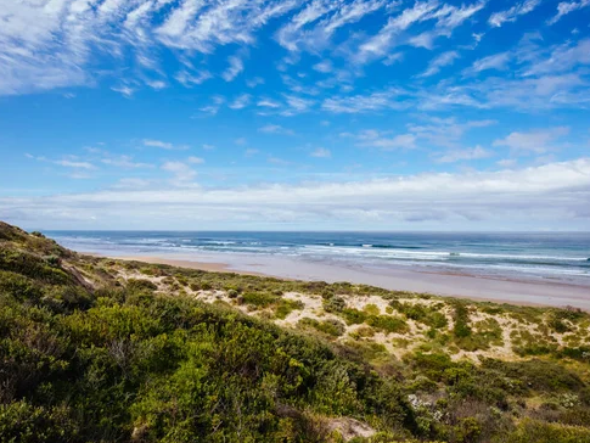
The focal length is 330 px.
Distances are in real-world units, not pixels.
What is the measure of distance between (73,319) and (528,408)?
14.1 metres

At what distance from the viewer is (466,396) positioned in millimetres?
11403

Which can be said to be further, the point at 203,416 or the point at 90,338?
the point at 90,338

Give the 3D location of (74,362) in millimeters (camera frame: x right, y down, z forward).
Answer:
(-3318, 2133, 5070)

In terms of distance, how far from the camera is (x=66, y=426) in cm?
376

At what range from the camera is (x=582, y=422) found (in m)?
9.46

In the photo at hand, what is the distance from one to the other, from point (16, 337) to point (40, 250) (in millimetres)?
16979

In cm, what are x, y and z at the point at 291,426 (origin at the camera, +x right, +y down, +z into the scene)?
(-5, 303, 487)

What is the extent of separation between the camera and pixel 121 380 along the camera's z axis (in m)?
5.08

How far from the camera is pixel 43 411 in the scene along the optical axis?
3.71 metres

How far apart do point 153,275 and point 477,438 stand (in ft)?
80.0

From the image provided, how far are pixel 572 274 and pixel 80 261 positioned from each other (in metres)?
56.6

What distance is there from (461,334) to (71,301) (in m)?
19.8

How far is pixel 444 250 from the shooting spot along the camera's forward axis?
7837 centimetres

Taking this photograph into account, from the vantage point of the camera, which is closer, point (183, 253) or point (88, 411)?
point (88, 411)

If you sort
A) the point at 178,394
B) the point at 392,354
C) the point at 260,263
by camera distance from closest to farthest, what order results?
the point at 178,394, the point at 392,354, the point at 260,263

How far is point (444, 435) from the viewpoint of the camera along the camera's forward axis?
276 inches

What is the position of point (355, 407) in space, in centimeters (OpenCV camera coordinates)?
(116, 353, 627)

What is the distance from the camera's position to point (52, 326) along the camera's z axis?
18.8ft

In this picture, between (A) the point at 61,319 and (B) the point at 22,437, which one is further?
(A) the point at 61,319

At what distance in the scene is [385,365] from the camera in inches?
605

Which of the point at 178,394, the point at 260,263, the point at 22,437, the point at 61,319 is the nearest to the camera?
the point at 22,437

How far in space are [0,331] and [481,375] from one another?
16.2m
